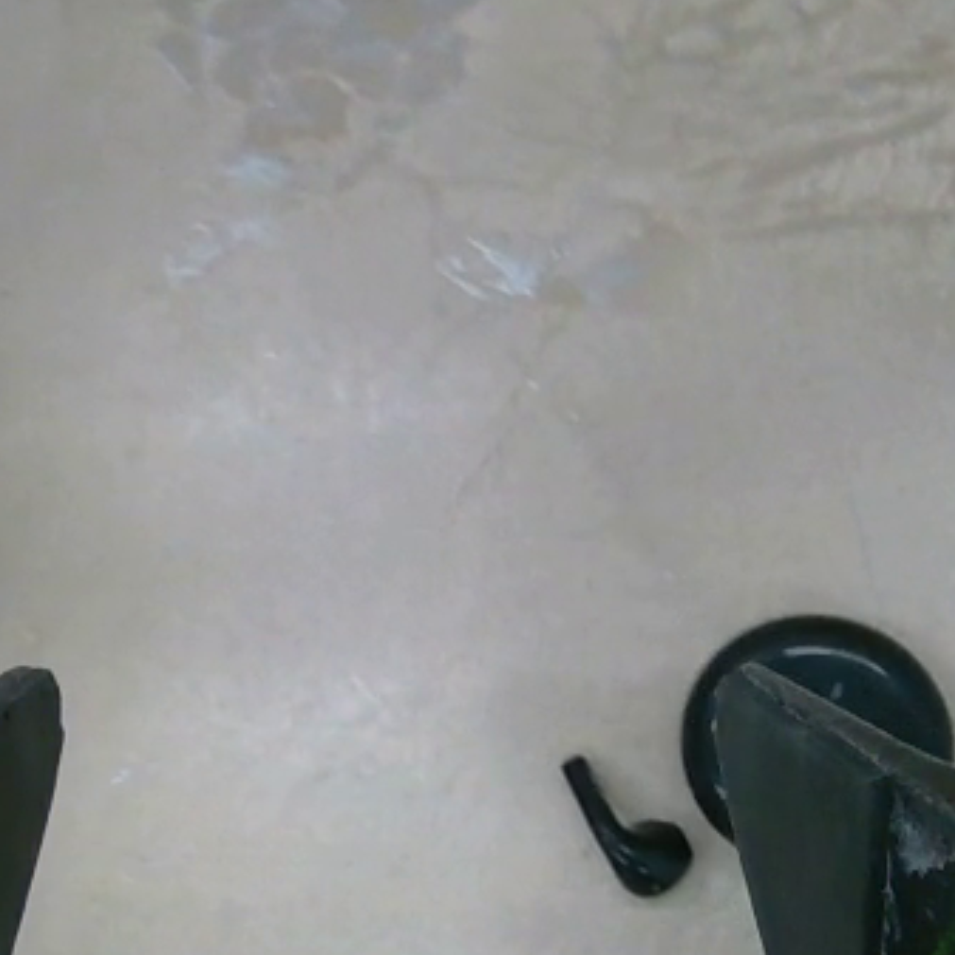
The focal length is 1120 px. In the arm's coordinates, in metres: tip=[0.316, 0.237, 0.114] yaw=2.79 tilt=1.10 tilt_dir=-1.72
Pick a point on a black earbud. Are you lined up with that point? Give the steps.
Black earbud: pixel (650, 851)
Spot straight below the gripper: (558, 718)
Offset right in the picture ≈ 0.019 m
Offset up in the picture ≈ -0.027 m
Picture right, in the arm's axes = (cos(yaw), sin(yaw)) = (cos(2.79), sin(2.79)) = (-0.939, 0.344)
Picture up, in the arm's axes = (-sin(yaw), cos(yaw)) = (-0.344, -0.939)
Move = offset right × picture right + offset up × picture up = 0.019 × (-0.939, 0.344) + (-0.027) × (-0.344, -0.939) = (-0.009, 0.032) m
Goal = tip + move = (0.316, 0.237) + (-0.009, 0.032) = (0.307, 0.269) m
Distance to move = √((-0.009)² + 0.032²) = 0.033 m
Lined up (within 0.02 m)? 0.033 ≥ 0.02, so no
